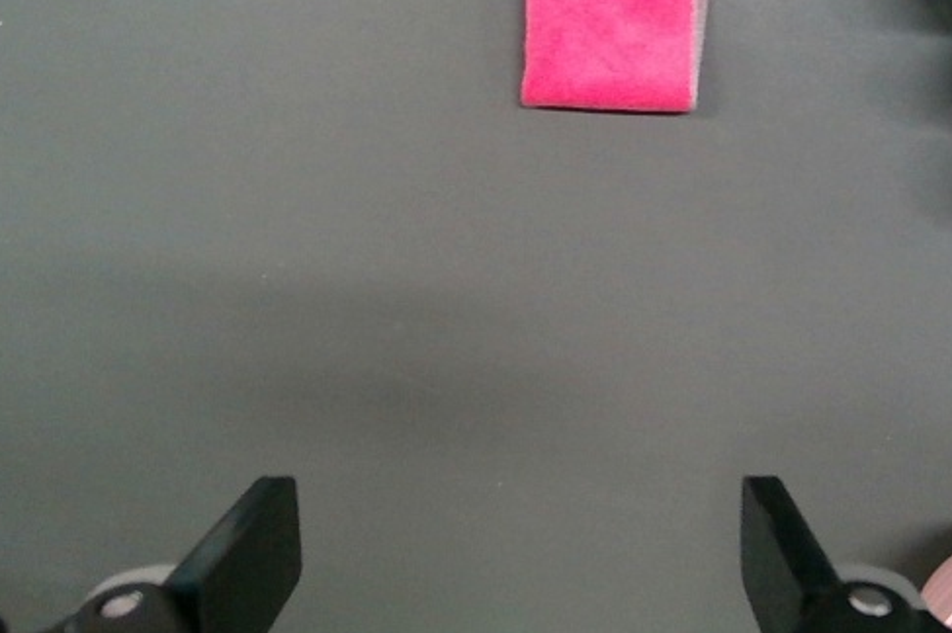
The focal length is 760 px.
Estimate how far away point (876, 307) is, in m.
0.547
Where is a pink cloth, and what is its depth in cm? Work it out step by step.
Pixel: (616, 6)
Edges: (526, 16), (702, 24)
Size in pixels = √((702 − 526)² + (24 − 16)²) = 176 px
Physical size ≈ 11.9 cm
Depth = focal length × physical size ÷ size in pixels = 760 × 11.9 ÷ 176 = 51.4 cm
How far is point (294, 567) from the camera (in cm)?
15.3
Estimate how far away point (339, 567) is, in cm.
62.7
